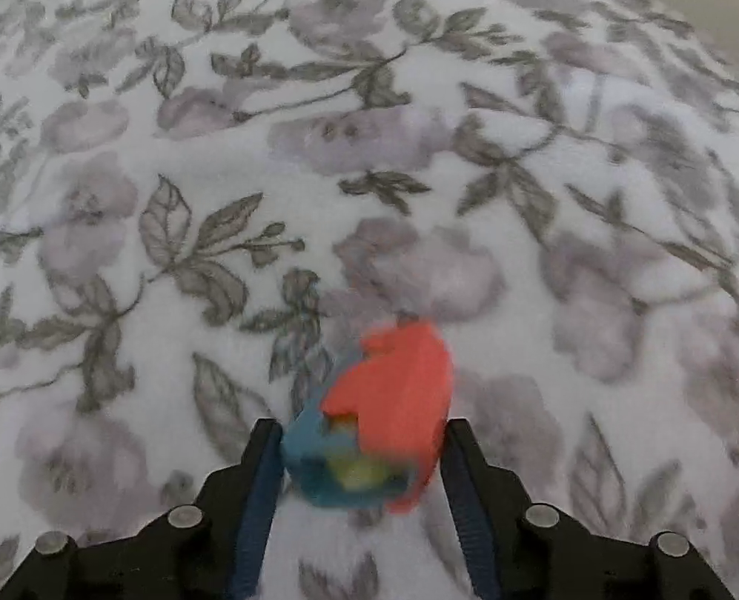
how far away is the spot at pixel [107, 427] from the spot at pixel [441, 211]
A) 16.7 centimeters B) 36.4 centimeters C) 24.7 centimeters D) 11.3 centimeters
A

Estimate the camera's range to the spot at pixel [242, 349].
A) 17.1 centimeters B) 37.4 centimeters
A

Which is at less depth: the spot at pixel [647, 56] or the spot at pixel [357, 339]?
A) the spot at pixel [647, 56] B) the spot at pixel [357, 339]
B

